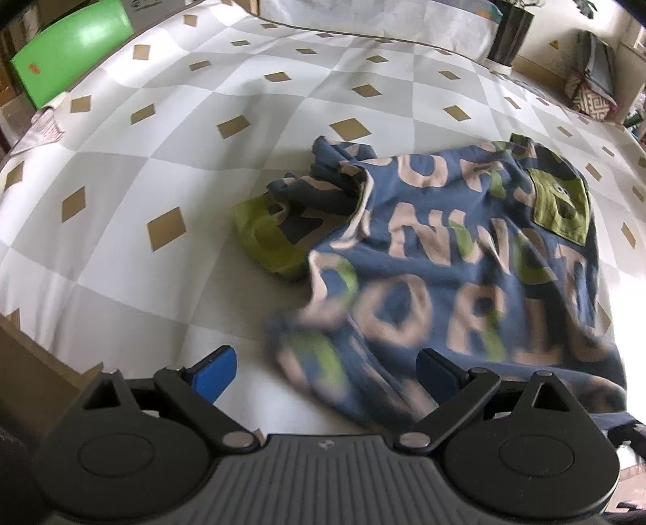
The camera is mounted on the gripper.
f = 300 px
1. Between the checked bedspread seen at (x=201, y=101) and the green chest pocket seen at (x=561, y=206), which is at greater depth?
checked bedspread
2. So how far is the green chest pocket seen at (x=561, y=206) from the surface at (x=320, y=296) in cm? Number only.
30.1
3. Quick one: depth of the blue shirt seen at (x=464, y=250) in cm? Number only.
25.5
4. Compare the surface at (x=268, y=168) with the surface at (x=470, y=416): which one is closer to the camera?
surface at (x=470, y=416)
